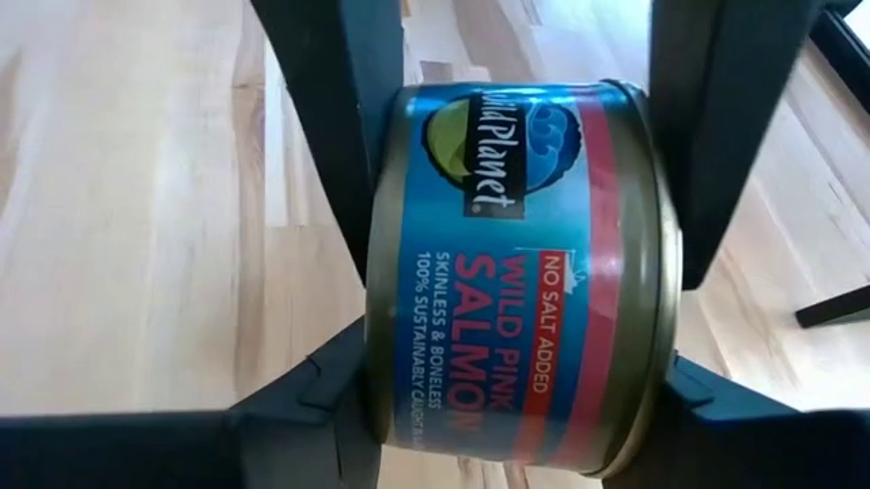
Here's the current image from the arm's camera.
Does the tin seen at (526, 260) stretch wider than 20 mm? Write 1 for yes and 0 for no. 1
What's the biggest dimension of the tin seen at (526, 260)? Measure in mm. Roughly is fine. Reply in plain English. The maximum extent of the tin seen at (526, 260) is roughly 65 mm.
What distance separates the tin seen at (526, 260) from the camera? Measure in mm. Roughly is fine. Reply in plain English. In this image, the depth of the tin seen at (526, 260) is roughly 63 mm.
